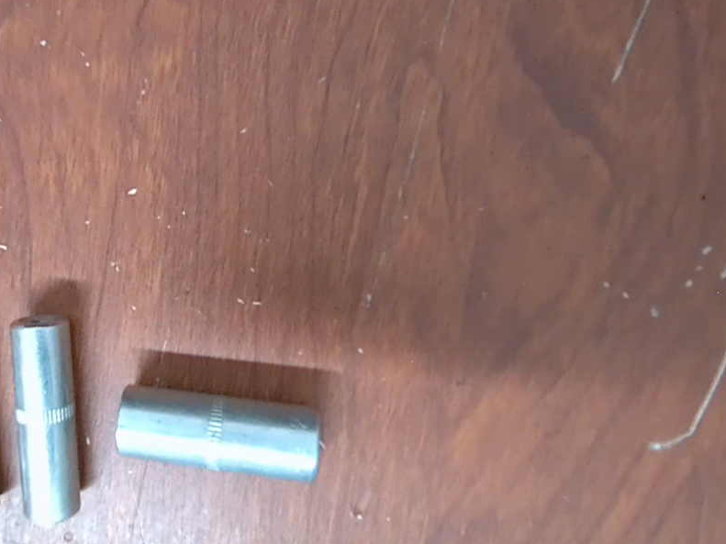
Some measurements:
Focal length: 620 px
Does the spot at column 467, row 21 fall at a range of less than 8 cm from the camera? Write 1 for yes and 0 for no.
0
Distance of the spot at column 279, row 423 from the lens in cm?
14.3 cm
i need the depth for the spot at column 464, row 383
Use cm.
15.9 cm
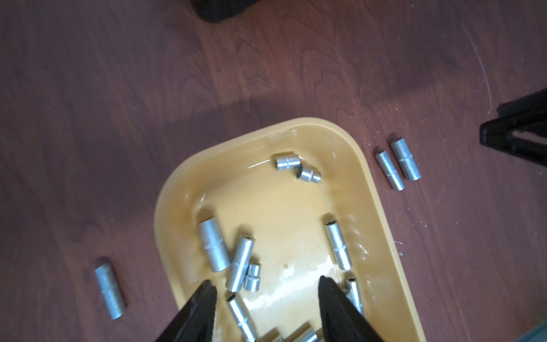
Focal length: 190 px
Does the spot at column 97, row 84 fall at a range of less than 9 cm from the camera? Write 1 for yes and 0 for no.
0
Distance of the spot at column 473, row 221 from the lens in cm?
24.1 cm
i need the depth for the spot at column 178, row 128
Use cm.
19.8 cm
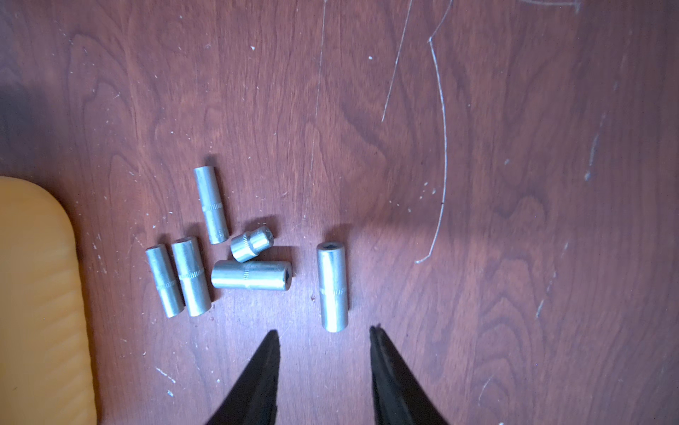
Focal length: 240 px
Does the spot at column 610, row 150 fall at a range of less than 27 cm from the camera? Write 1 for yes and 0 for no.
1
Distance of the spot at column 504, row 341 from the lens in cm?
13.7 cm
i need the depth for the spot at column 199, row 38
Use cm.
14.0 cm
